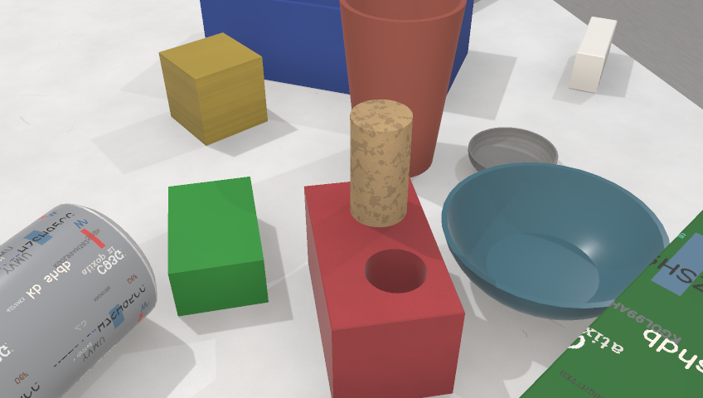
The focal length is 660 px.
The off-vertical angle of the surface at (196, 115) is 0 degrees.
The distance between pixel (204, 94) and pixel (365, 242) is 0.191 m.
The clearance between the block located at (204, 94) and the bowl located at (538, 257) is 0.169 m.
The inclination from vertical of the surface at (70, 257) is 64 degrees.
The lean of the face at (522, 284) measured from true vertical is 90 degrees.
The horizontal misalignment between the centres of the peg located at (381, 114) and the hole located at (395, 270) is 0.042 m.
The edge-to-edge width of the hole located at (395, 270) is 0.027 m.
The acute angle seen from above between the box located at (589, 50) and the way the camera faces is 24 degrees.
